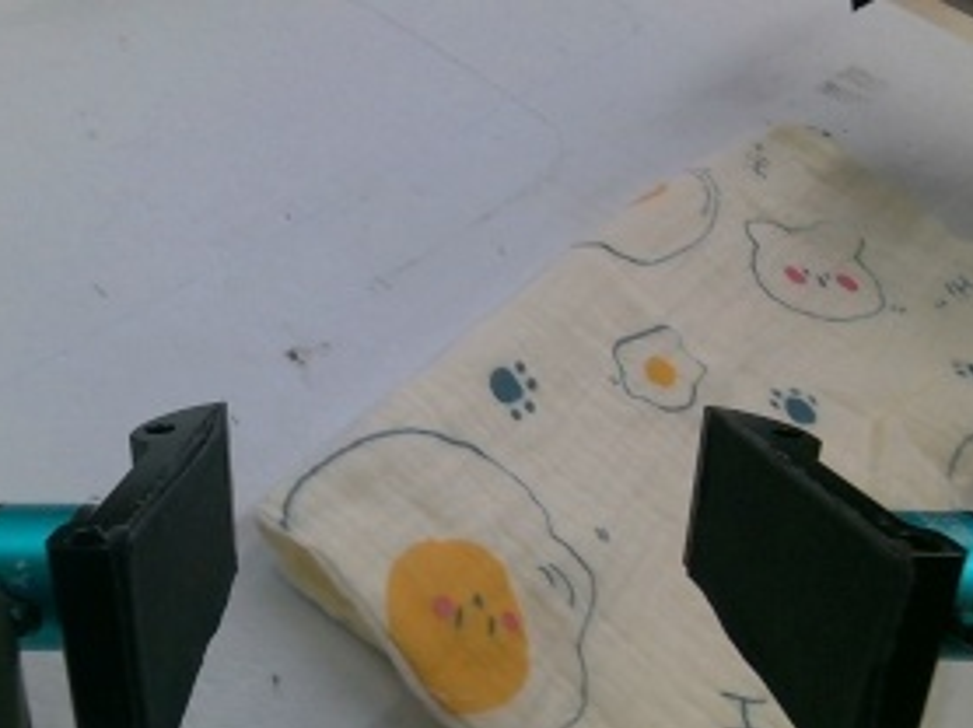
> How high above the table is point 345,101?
around 0.0cm
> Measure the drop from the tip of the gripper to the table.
around 6.9cm
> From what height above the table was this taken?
around 16.2cm
